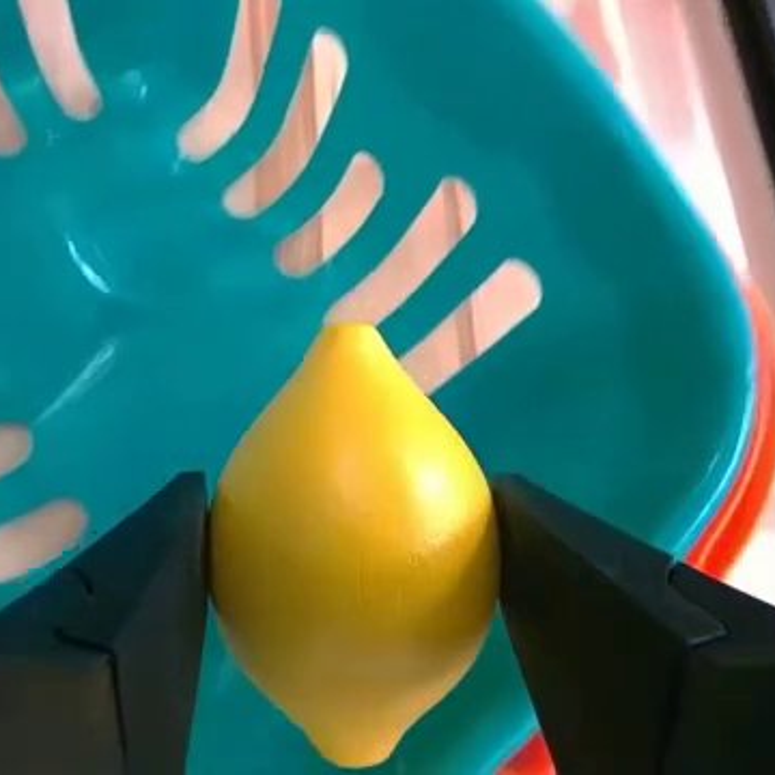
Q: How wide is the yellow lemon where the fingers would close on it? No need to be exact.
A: To grasp the yellow lemon, the gripper must open about 44mm.
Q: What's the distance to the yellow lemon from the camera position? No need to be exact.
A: Relative to the camera, the yellow lemon sits at a depth of 87mm.
